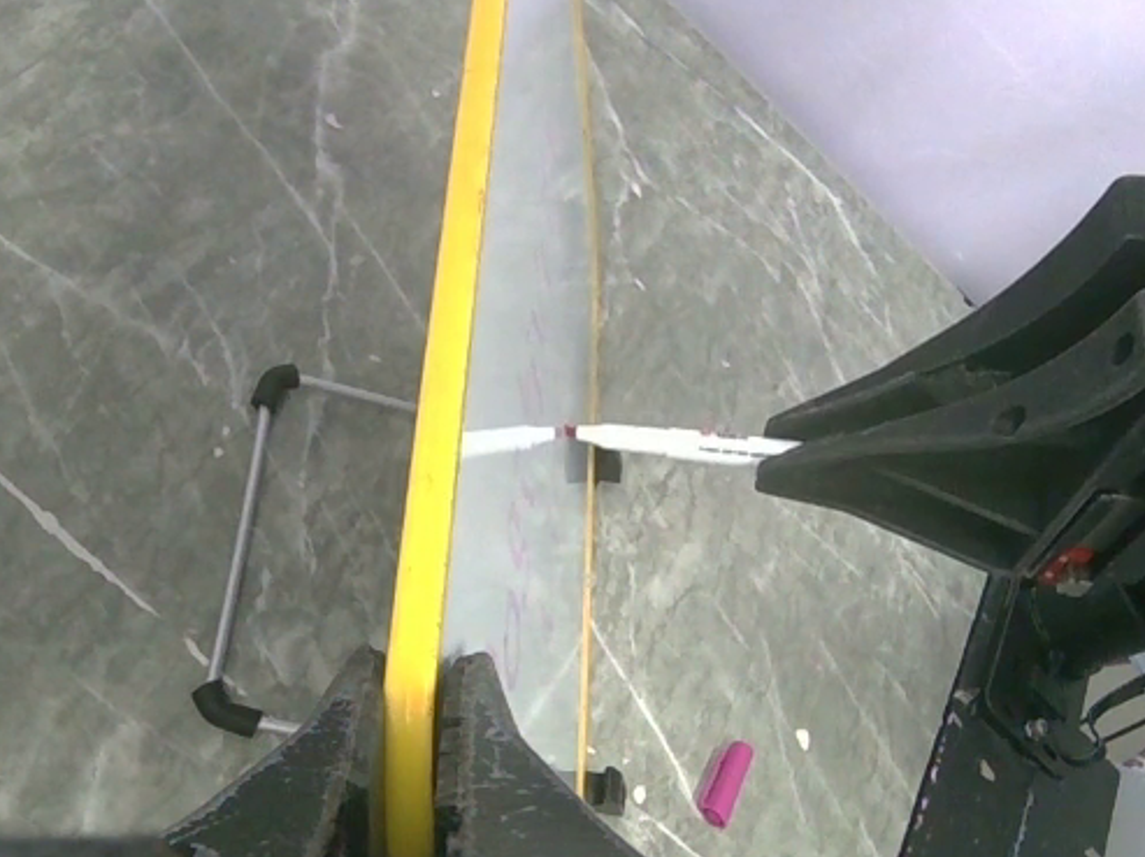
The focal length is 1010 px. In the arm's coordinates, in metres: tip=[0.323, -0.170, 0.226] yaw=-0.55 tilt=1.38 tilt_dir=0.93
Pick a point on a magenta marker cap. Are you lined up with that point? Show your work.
Magenta marker cap: pixel (728, 769)
Spot straight below the gripper: (427, 672)
Offset right in the picture: about 0.244 m
Offset up in the picture: about 0.069 m (as if seen from straight overhead; perspective puts the point's pixel below the landing spot)
Picture right, in the arm's axes = (cos(yaw), sin(yaw)) = (cos(-0.55), sin(-0.55)) = (0.853, -0.523)
Picture up, in the arm's axes = (-sin(yaw), cos(yaw)) = (0.523, 0.853)
Move = offset right * picture right + offset up * picture up = 0.244 * (0.853, -0.523) + 0.069 * (0.523, 0.853) = (0.244, -0.069) m
New position = tip + move = (0.323, -0.170) + (0.244, -0.069) = (0.567, -0.239) m
Length of the move = sqrt(0.244^2 + (-0.069)^2) = 0.254 m
Lined up (within 0.02 m)? 0.254 >= 0.02, so no
